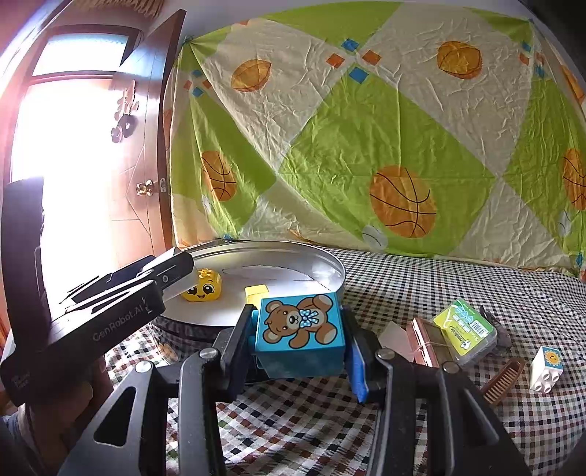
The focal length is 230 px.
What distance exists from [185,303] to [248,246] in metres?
0.16

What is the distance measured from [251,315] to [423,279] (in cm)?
37.1

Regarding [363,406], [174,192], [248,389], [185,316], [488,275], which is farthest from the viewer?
[174,192]

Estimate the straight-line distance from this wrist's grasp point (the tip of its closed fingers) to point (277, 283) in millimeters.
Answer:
247

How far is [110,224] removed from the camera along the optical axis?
101.7cm

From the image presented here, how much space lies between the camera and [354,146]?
449mm

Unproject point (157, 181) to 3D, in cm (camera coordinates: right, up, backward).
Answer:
(-52.2, 26.7, -70.8)

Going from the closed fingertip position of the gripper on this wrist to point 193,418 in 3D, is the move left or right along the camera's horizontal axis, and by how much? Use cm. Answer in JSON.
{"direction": "left", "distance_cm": 2.8}

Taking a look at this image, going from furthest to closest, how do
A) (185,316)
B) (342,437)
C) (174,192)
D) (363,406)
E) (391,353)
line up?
(174,192) → (185,316) → (363,406) → (342,437) → (391,353)

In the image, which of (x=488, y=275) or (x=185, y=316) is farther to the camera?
(x=488, y=275)

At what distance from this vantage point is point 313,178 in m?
0.52

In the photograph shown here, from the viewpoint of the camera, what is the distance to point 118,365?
164 millimetres

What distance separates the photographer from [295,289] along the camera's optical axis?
0.35m

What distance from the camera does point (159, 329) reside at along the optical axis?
6.68 inches

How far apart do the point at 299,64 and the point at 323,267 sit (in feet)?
1.69

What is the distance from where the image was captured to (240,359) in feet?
0.25

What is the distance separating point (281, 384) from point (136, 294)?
144 millimetres

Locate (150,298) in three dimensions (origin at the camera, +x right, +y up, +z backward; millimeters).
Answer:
(-78, -25, -100)

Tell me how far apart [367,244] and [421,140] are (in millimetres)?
282

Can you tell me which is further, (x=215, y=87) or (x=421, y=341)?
(x=215, y=87)

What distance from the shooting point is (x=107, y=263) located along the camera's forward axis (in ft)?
3.92

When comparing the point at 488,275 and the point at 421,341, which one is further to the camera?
the point at 488,275

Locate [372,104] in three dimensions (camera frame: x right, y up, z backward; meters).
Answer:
(0.170, 0.329, -0.402)

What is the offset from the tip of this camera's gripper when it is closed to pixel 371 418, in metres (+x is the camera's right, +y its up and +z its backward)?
(0.057, -0.092, -0.003)

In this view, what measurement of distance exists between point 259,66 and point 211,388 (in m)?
0.71

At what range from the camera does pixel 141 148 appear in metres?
0.71

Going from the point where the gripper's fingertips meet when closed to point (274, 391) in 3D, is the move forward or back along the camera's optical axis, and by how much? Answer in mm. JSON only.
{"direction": "forward", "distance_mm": 39}
